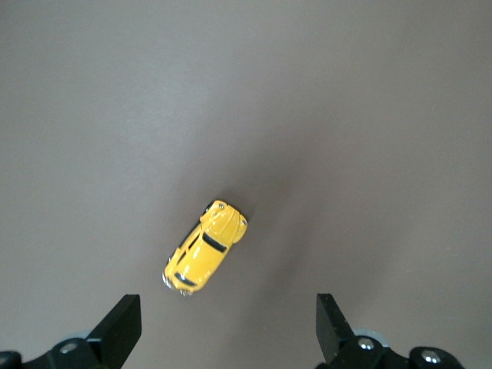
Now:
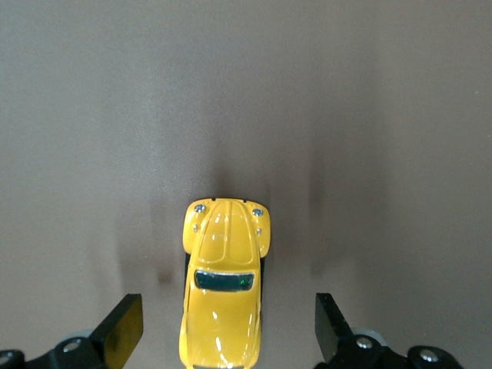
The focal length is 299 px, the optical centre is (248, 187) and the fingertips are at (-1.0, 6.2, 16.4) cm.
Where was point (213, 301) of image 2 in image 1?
[205, 249]
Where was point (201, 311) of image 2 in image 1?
[197, 250]
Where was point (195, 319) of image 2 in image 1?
[192, 252]
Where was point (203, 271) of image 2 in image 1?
[207, 234]
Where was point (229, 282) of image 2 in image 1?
[216, 245]
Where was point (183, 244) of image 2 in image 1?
[201, 216]
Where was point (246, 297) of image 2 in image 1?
[219, 256]
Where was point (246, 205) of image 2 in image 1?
[240, 216]
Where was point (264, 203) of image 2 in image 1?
[248, 218]
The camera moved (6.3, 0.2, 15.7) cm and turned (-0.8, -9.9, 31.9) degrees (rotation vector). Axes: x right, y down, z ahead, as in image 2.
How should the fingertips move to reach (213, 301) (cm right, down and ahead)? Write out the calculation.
Match in image 1: (205, 249)
Lens distortion: small
Corrected for the turn = (205, 249) rotated by (0.8, 9.9, -31.9) degrees = (292, 244)
Disparity in x = 292 - 213 = 79 px
Pixels from centre = 292 - 248 = 44 px
Depth = (focal length * move right - pixels from centre * move ahead) / disparity = (299 * 6.3 - 44 * 15.7) / 79 = (1883.7 - 690.8) / 79 = 1192.9 / 79 = 15.1 cm
Right of the camera = (x - centre x) * depth / focal length = (213 - 248) * 15.1 / 299 = -1.8 cm
Down from the camera = (y - centre y) * depth / focal length = (301 - 187) * 15.1 / 299 = 5.8 cm
From the fingertips = (right, down, depth) - fingertips = (-1.8, 5.8, 15.1) - (-1.0, 6.2, 16.4) = (-0.8, -0.4, -1.3) cm
If I closed now, would that point be between the fingertips? yes
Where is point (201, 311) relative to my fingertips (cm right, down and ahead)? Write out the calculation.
Match in image 1: (197, 250)
Lens distortion: small
Corrected for the turn = (197, 250) rotated by (0.8, 9.9, -31.9) degrees = (286, 249)
Disparity in x = 286 - 201 = 85 px
Pixels from centre = 286 - 248 = 38 px
Depth = (focal length * move right - pixels from centre * move ahead) / disparity = (299 * 6.3 - 38 * 15.7) / 85 = (1883.7 - 596.6) / 85 = 1287.1 / 85 = 15.1 cm
Right of the camera = (x - centre x) * depth / focal length = (201 - 248) * 15.1 / 299 = -2.4 cm
Down from the camera = (y - centre y) * depth / focal length = (311 - 187) * 15.1 / 299 = 6.3 cm
From the fingertips = (right, down, depth) - fingertips = (-2.4, 6.3, 15.1) - (-1.0, 6.2, 16.4) = (-1.4, 0.1, -1.3) cm
If I closed now, would that point be between the fingertips? yes
